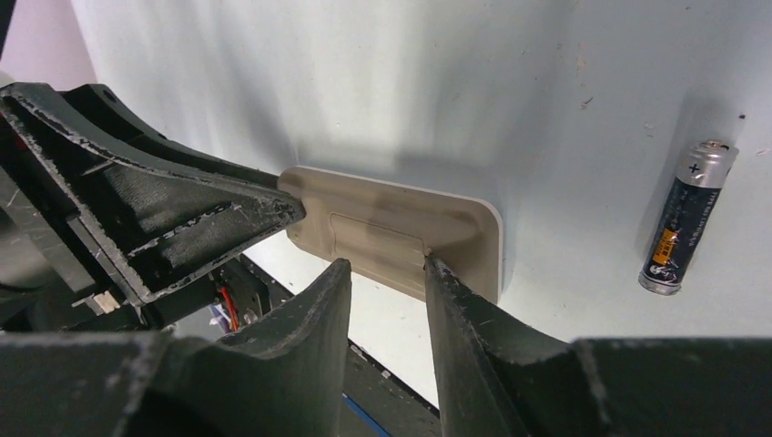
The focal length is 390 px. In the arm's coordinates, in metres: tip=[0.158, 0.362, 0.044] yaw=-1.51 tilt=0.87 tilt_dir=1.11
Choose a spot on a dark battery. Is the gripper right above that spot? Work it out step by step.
Dark battery: at (705, 161)
Where the gripper would land: (408, 253)
Offset right in the picture ≈ 0.078 m
Offset up in the picture ≈ 0.054 m
Picture right, in the arm's axes = (cos(yaw), sin(yaw)) = (cos(-1.51), sin(-1.51)) = (0.061, -0.998)
Picture up, in the arm's axes = (-sin(yaw), cos(yaw)) = (0.998, 0.061)
Move = offset right × picture right + offset up × picture up = 0.078 × (0.061, -0.998) + 0.054 × (0.998, 0.061) = (0.059, -0.075) m
Target = tip + move = (0.158, 0.362) + (0.059, -0.075) = (0.217, 0.287) m
Distance to move = √(0.059² + (-0.075)²) = 0.095 m
Lined up (within 0.02 m)? 0.095 ≥ 0.02, so no
